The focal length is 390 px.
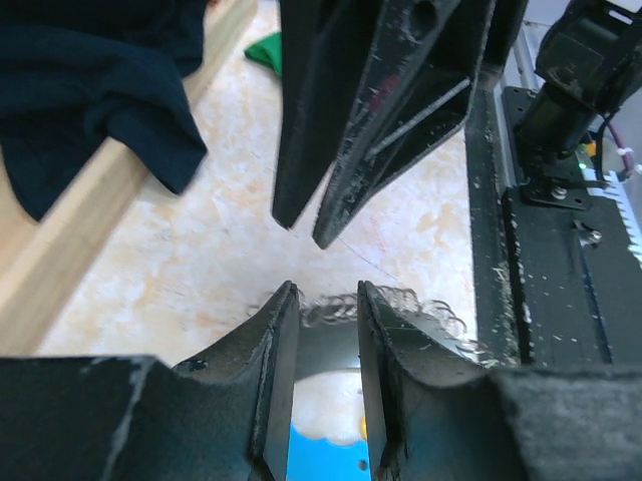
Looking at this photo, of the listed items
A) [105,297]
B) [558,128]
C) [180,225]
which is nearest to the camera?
[105,297]

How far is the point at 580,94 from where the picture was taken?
1.145 feet

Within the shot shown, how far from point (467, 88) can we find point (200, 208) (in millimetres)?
266

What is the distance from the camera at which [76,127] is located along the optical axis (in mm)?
334

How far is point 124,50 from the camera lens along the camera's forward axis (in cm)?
30.9

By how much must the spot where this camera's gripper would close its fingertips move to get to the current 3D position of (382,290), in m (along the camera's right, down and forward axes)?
(0.045, 0.021, 0.170)

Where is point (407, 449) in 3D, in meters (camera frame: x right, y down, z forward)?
(0.013, 0.033, 0.062)

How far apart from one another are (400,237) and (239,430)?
1.007 feet

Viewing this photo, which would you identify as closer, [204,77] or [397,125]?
[397,125]

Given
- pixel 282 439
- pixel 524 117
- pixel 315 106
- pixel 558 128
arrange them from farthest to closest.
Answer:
pixel 524 117 → pixel 558 128 → pixel 315 106 → pixel 282 439

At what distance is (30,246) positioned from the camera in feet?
0.821

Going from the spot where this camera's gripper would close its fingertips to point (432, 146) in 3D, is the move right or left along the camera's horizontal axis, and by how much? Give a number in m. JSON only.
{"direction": "right", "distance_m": 0.041}

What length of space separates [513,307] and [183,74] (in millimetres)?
369

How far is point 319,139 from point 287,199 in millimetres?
24

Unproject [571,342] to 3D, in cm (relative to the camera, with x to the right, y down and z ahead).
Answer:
(19.3, 8.0, 30.5)

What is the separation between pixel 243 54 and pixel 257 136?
15.7 cm

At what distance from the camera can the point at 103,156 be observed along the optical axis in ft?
0.989

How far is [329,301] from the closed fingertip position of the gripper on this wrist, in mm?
162

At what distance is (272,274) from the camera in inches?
12.51

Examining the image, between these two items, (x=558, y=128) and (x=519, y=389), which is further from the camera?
(x=558, y=128)

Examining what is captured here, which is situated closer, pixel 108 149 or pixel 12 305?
pixel 12 305

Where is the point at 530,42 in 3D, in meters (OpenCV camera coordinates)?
(0.305, -0.298, 0.580)

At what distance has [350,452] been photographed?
0.806 ft

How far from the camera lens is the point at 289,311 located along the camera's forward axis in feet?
0.386

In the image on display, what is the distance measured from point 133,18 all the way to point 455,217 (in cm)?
35.3

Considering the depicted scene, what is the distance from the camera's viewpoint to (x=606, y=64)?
1.049 ft

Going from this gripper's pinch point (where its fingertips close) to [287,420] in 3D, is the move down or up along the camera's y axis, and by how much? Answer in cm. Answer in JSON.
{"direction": "down", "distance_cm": 3.2}
